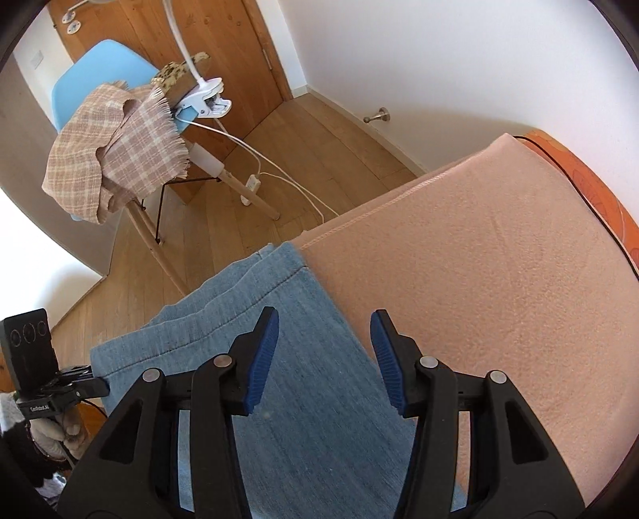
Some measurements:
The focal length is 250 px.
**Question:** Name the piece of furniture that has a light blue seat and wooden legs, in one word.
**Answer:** Chair

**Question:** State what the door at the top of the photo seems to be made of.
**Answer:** Brown wood

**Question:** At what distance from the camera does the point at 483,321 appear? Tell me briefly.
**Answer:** 13.7 centimeters from the camera.

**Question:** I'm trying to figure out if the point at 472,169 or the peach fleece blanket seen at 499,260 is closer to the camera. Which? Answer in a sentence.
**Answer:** The peach fleece blanket seen at 499,260 is closer.

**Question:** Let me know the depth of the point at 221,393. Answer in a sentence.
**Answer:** It's about 6.2 centimeters away.

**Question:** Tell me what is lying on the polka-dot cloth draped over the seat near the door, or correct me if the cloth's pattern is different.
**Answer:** The cloth is plaid, not polka-dot.

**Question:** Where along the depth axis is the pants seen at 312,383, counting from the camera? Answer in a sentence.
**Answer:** I'd estimate 14.4 centimeters.

